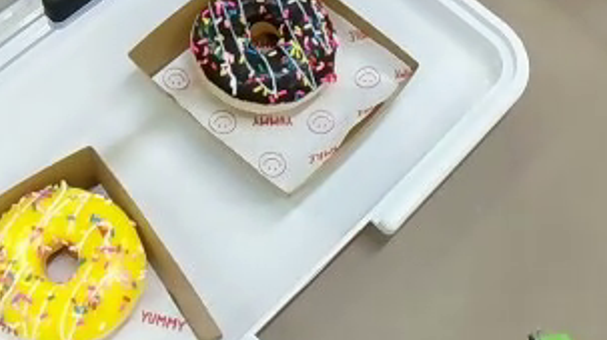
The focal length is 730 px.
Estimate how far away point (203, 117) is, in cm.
46.8
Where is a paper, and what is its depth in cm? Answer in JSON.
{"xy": [289, 145], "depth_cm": 46.6}
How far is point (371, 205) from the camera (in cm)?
45.1
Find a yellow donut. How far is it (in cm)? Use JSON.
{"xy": [75, 313], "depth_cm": 37.1}
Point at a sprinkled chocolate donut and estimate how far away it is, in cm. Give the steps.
Pixel: (265, 43)
Edges: (205, 74), (325, 14)
Apparent span = sqrt((325 - 205)^2 + (74 - 14)^2) = 134 px
Actual span: about 8.7 cm
Depth = focal length * actual span / apparent span = 730 * 8.7 / 134 = 47.4 cm
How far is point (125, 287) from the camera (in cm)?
38.2
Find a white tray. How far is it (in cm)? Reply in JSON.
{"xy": [249, 243], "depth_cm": 43.4}
